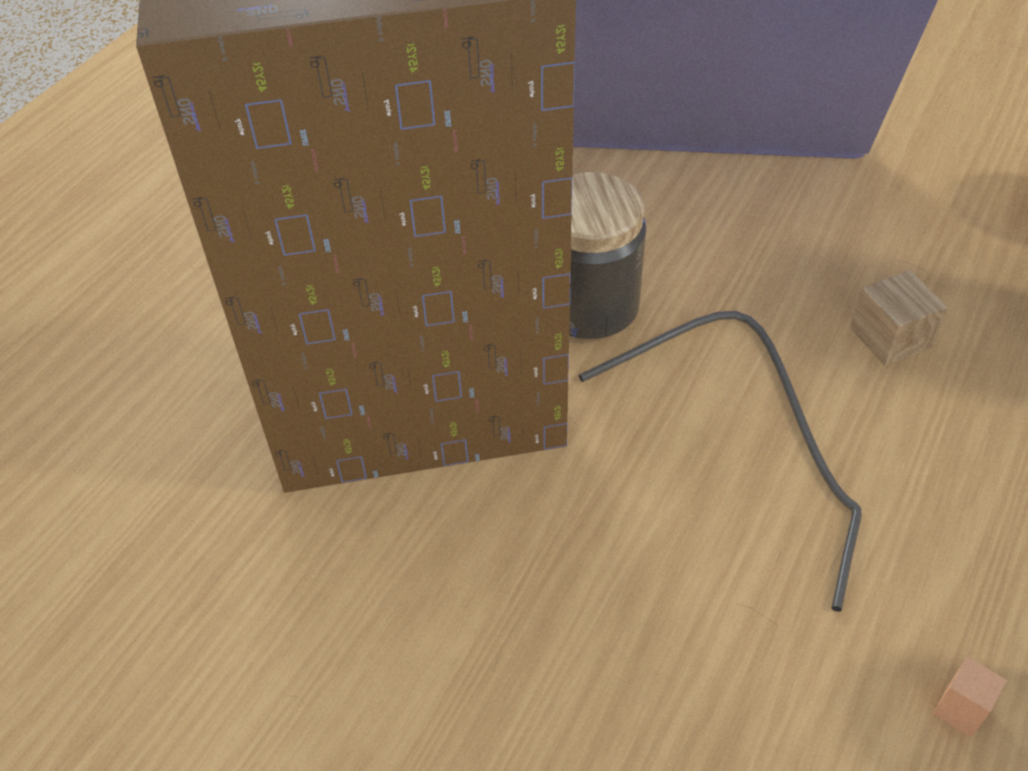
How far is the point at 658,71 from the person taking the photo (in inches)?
30.60

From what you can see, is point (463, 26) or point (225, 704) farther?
point (225, 704)

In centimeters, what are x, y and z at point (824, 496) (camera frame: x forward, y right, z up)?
(65.5, 18.8, -6.7)

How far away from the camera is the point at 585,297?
70.4cm

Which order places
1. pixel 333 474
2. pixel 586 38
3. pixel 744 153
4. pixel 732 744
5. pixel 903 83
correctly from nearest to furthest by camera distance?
pixel 732 744
pixel 333 474
pixel 586 38
pixel 744 153
pixel 903 83

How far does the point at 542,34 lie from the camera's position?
0.457m

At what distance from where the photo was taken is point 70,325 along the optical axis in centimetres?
76.3

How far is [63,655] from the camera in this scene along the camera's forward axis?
1.967ft

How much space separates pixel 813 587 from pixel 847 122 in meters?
0.380

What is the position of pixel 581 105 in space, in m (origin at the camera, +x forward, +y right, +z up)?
(0.824, 0.051, 0.213)

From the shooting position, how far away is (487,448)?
669mm

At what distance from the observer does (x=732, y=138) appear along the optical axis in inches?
33.36

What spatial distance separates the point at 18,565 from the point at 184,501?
0.328 feet

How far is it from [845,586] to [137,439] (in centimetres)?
44.4

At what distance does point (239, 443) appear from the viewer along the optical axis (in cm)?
69.2

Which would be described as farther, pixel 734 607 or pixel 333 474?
pixel 333 474

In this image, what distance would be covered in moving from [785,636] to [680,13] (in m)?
0.406
